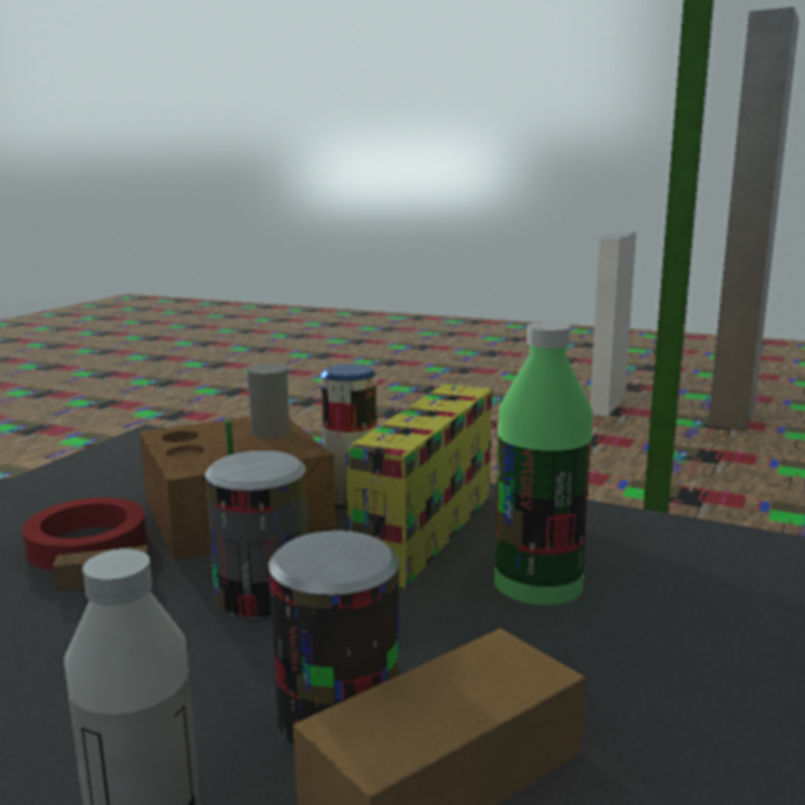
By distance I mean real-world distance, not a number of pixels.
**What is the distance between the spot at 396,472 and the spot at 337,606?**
~205 millimetres

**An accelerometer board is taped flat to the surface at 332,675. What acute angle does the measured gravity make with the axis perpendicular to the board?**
~90 deg

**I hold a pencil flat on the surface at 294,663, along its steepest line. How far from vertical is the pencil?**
~0 deg

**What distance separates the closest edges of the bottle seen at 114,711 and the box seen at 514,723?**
~50 millimetres

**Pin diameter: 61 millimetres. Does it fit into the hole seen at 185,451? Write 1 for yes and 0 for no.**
0

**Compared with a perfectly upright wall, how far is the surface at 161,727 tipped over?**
~0 deg

